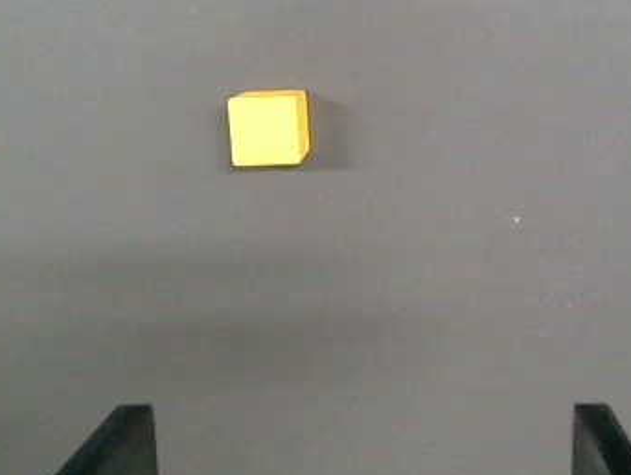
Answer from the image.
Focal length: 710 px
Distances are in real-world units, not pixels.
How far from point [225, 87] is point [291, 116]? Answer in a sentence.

My estimate is 8.0 cm.

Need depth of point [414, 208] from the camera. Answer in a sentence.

I'd say 57.3 cm.

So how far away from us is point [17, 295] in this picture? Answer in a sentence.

It's roughly 63.4 cm from the lens.

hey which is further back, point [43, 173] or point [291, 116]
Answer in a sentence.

Point [43, 173] is further away.

